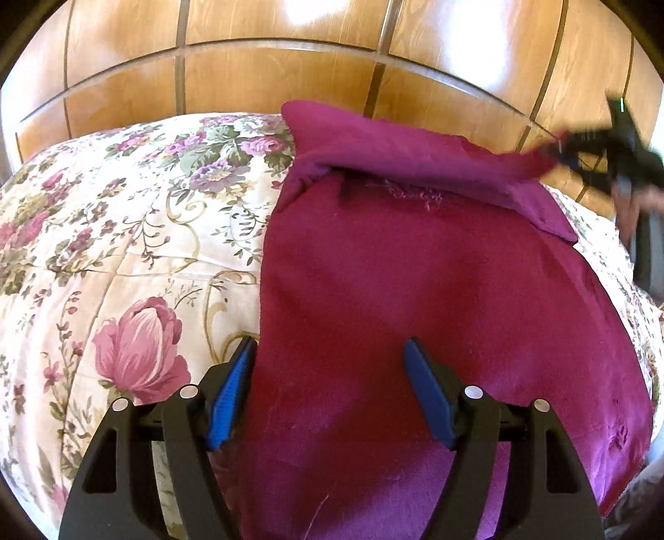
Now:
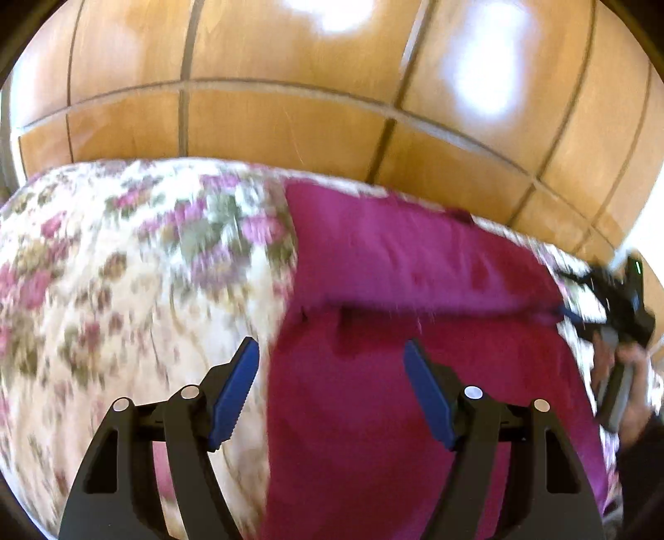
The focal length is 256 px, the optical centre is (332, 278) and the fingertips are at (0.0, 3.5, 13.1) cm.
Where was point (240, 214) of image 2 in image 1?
[239, 136]
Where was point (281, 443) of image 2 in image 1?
[275, 304]
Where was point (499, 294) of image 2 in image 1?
[499, 180]
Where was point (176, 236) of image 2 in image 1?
[175, 158]
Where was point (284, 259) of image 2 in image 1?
[283, 164]
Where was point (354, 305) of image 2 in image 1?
[354, 168]
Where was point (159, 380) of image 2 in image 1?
[144, 261]
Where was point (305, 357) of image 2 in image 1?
[306, 213]
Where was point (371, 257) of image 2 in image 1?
[368, 138]
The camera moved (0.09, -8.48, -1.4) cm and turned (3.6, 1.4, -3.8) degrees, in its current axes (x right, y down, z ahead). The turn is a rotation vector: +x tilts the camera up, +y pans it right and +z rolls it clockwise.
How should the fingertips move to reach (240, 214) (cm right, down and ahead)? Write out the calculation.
In image 1: (239, 136)
Lens distortion: too large to triangulate
Depth ≈ 28.6 cm
Right of the camera ≈ -10.9 cm
Down from the camera ≈ -7.7 cm
From the fingertips = (right, down, depth) - fingertips = (-10.9, -7.7, 28.6) - (0.0, 3.5, 13.1) = (-10.9, -11.2, 15.5) cm
Between the fingers? no
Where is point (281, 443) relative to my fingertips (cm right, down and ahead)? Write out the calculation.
In image 1: (275, 304)
Lens distortion: too large to triangulate
Depth ≈ 13.6 cm
Right of the camera ≈ -3.2 cm
Down from the camera ≈ 10.5 cm
From the fingertips = (right, down, depth) - fingertips = (-3.2, 10.5, 13.6) - (0.0, 3.5, 13.1) = (-3.2, 7.0, 0.5) cm
Between the fingers? no
